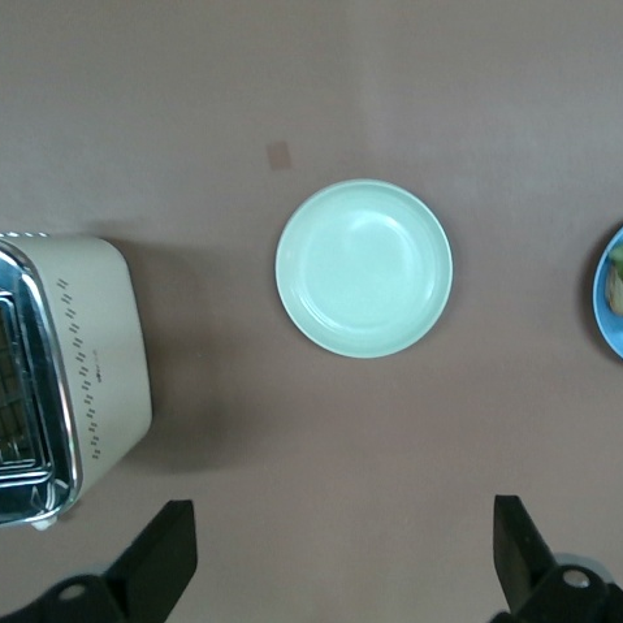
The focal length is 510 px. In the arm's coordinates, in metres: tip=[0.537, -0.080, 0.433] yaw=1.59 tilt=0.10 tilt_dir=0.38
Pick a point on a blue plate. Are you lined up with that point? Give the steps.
Blue plate: at (363, 263)
Going straight down, the gripper lands at: (357, 302)
Error right in the picture ≈ 0.009 m
Error up in the picture ≈ 0.046 m
Picture right, in the arm's axes = (cos(yaw), sin(yaw)) = (cos(1.59), sin(1.59)) = (-0.019, 1.000)
Picture up, in the arm's axes = (-sin(yaw), cos(yaw)) = (-1.000, -0.019)
Move = error right × picture right + error up × picture up = 0.009 × (-0.019, 1.000) + 0.046 × (-1.000, -0.019) = (-0.046, 0.008) m
Target = tip + move = (0.537, -0.080) + (-0.046, 0.008) = (0.491, -0.072) m
Distance to move = √((-0.046)² + 0.008²) = 0.047 m
Lined up (within 0.02 m)? 0.047 ≥ 0.02, so no
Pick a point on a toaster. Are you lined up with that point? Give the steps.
Toaster: at (53, 364)
Going straight down, the gripper lands at: (357, 302)
Error right in the picture ≈ -0.252 m
Error up in the picture ≈ -0.017 m
Picture right, in the arm's axes = (cos(yaw), sin(yaw)) = (cos(1.59), sin(1.59)) = (-0.019, 1.000)
Picture up, in the arm's axes = (-sin(yaw), cos(yaw)) = (-1.000, -0.019)
Move = error right × picture right + error up × picture up = -0.252 × (-0.019, 1.000) + (-0.017) × (-1.000, -0.019) = (0.022, -0.252) m
Target = tip + move = (0.537, -0.080) + (0.022, -0.252) = (0.559, -0.332) m
Distance to move = √(0.022² + (-0.252)²) = 0.253 m
Lined up (within 0.02 m)? 0.253 ≥ 0.02, so no
